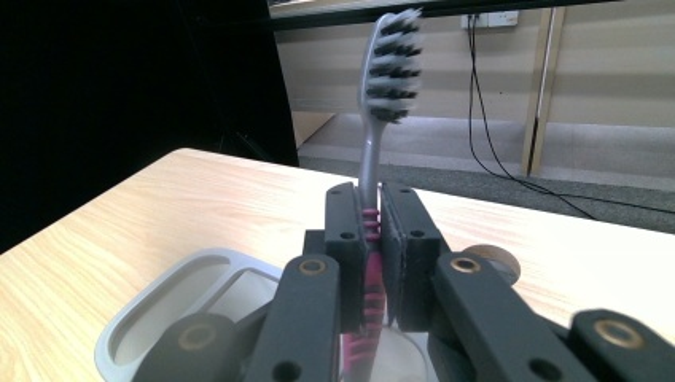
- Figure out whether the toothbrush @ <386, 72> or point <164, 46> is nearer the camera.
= toothbrush @ <386, 72>
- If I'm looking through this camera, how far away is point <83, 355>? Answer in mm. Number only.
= 295
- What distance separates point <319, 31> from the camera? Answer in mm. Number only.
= 1476
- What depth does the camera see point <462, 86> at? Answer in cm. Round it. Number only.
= 130
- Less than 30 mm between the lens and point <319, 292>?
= no
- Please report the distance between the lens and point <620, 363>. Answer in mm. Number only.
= 48
